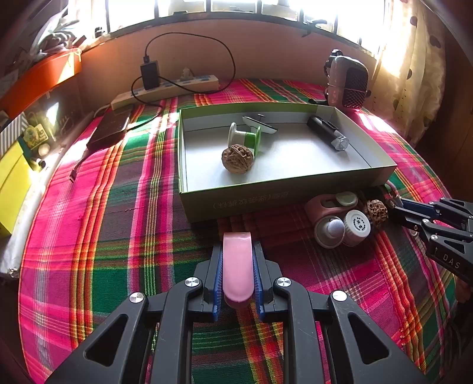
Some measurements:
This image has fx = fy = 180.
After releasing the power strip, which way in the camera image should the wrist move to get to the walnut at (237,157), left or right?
Right
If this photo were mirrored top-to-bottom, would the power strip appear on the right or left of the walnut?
Left
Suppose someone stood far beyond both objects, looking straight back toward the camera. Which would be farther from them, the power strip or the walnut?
The walnut
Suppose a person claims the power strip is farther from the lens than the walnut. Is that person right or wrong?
Right
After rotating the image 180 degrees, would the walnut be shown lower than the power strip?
No
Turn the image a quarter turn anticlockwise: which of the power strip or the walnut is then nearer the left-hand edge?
The power strip
